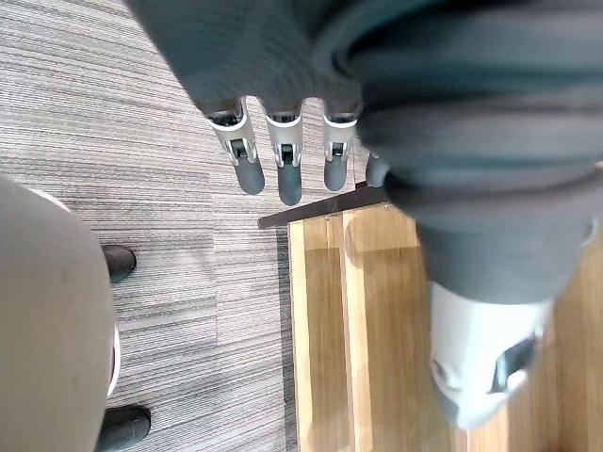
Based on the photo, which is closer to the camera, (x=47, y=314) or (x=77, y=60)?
(x=47, y=314)

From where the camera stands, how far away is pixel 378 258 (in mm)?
427

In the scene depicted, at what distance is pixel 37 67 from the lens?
44.8cm

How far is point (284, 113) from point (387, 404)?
445 millimetres

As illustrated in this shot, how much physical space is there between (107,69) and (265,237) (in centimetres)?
41.5

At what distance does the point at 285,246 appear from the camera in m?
0.667

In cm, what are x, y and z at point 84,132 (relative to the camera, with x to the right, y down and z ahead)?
(-37.8, -17.0, 47.7)

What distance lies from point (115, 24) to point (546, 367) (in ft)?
2.771

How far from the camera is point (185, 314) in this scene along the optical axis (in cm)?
54.8

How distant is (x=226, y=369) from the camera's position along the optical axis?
585 mm

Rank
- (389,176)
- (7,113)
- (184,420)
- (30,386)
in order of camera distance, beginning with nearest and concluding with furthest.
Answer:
(389,176) < (30,386) < (7,113) < (184,420)

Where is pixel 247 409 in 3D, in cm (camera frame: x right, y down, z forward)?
(-13.3, 37.2, 60.4)

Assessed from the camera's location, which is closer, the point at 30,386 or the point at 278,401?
the point at 30,386

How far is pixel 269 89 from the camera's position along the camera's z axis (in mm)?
80

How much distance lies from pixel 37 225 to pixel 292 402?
652mm

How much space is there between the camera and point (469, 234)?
55 mm

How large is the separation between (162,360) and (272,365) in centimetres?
22.9

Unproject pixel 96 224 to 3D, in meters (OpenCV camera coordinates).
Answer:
(-0.359, -0.016, 0.480)

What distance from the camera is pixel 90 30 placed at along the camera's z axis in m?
0.487

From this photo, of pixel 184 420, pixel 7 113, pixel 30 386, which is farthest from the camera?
pixel 184 420

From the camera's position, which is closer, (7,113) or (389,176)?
(389,176)

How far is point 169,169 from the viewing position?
1.780 ft

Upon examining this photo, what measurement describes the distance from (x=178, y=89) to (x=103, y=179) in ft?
0.732
